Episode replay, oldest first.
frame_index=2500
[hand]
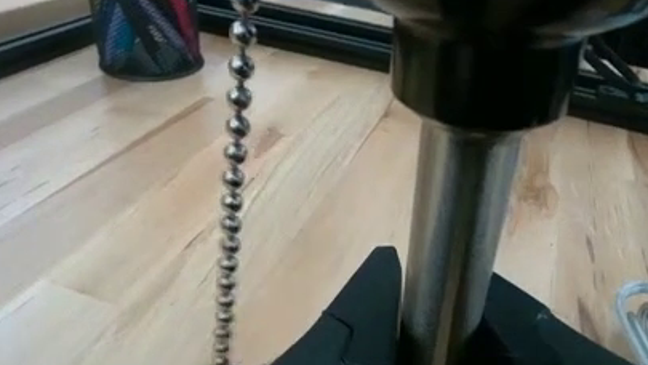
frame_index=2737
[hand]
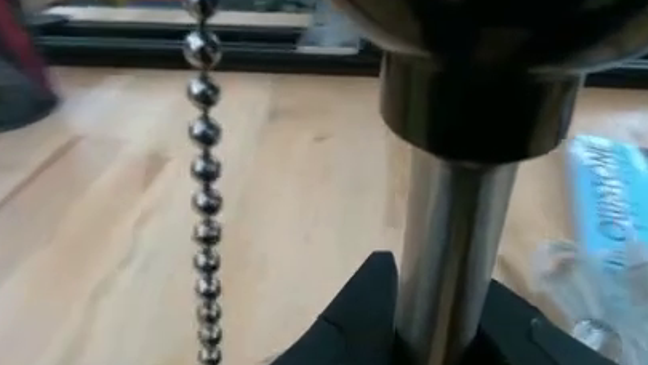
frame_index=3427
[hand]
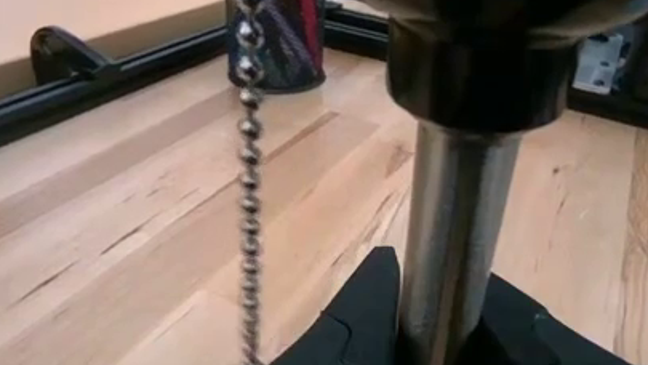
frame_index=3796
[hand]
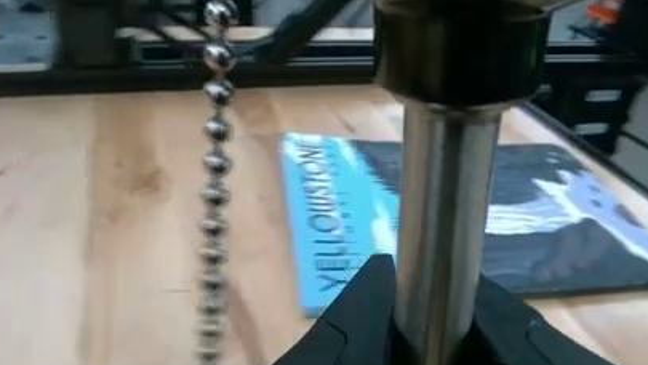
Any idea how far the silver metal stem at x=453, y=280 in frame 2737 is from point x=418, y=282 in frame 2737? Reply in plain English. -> Straight-line distance, the silver metal stem at x=453, y=280 in frame 2737 to point x=418, y=282 in frame 2737: 5 millimetres.
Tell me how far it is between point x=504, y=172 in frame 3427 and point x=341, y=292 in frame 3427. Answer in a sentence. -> A straight line from point x=504, y=172 in frame 3427 to point x=341, y=292 in frame 3427 would be 34 millimetres long.
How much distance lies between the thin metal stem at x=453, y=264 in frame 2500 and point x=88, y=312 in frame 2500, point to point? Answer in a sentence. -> Measured in 3D, the distance from the thin metal stem at x=453, y=264 in frame 2500 to point x=88, y=312 in frame 2500 is 206 millimetres.
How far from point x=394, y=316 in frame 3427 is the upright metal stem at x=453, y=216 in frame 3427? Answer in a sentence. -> Measured point to point, the upright metal stem at x=453, y=216 in frame 3427 and point x=394, y=316 in frame 3427 are 20 millimetres apart.
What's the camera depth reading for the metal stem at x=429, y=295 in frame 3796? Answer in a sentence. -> The metal stem at x=429, y=295 in frame 3796 appears at a camera distance of 67 millimetres.
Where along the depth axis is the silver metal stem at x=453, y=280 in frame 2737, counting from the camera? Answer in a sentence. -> From the lens, the silver metal stem at x=453, y=280 in frame 2737 is about 66 millimetres away.
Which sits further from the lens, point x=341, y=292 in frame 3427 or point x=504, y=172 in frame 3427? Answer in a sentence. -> Of the pair point x=504, y=172 in frame 3427 and point x=341, y=292 in frame 3427, the one farther out is point x=341, y=292 in frame 3427.
